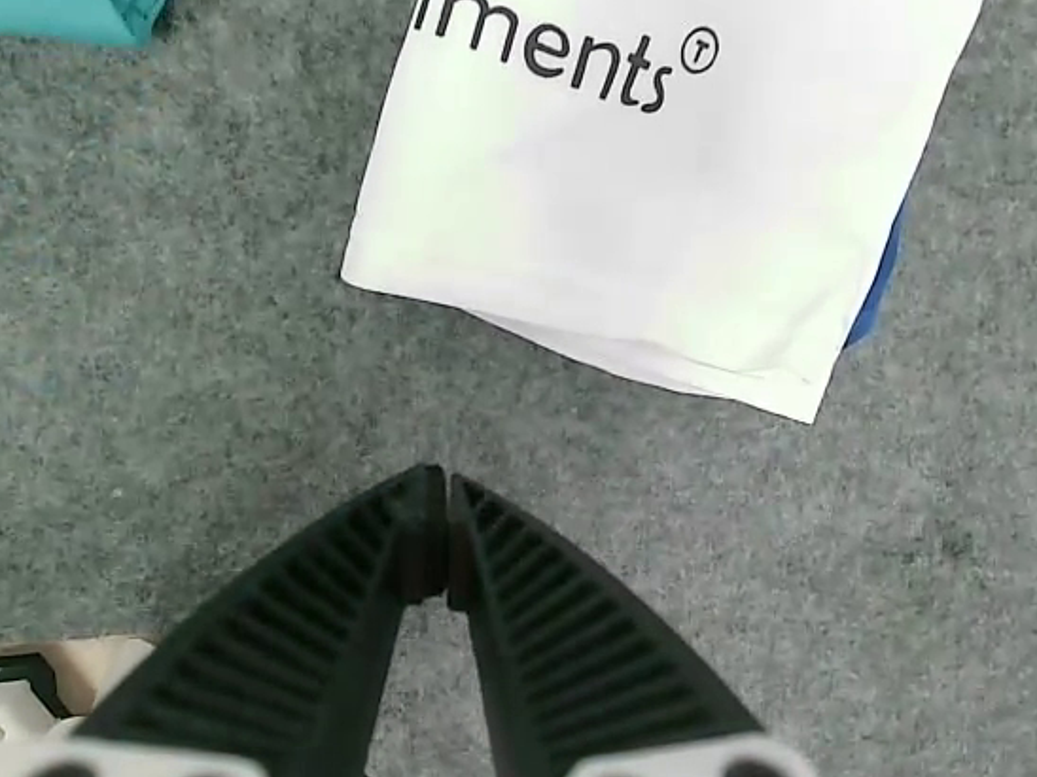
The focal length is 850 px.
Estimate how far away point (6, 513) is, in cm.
23.9
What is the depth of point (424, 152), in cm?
21.4
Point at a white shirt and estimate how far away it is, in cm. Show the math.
Position in the image: (695, 146)
Edges: (410, 11), (916, 169)
Apparent size = sqrt((916 - 410)**2 + (169 - 11)**2) = 530 px
Real size ~ 14.0 cm
Depth = focal length * real size / apparent size = 850 * 14.0 / 530 = 22.5 cm
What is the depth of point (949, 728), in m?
0.316
